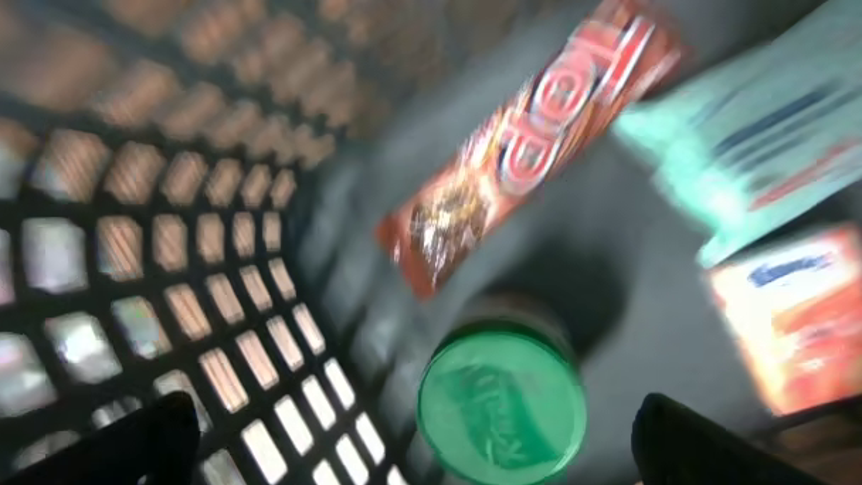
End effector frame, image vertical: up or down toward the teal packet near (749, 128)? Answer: up
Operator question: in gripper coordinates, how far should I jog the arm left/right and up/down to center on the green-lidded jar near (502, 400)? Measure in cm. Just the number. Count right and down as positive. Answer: 3.5, 5.5
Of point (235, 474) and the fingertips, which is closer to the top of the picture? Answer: the fingertips
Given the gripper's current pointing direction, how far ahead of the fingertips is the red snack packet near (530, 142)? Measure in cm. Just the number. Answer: 15.4
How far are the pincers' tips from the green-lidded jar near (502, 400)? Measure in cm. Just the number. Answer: 9.1
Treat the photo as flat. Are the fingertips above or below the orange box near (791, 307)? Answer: below
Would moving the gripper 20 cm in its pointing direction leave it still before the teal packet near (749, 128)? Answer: no
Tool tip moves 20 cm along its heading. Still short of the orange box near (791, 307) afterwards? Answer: no
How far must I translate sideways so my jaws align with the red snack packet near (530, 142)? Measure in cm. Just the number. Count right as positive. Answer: 5.8
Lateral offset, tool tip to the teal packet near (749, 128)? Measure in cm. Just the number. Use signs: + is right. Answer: 14.7
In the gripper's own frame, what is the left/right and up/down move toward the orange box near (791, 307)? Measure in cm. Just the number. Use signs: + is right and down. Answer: 16.7, 3.6
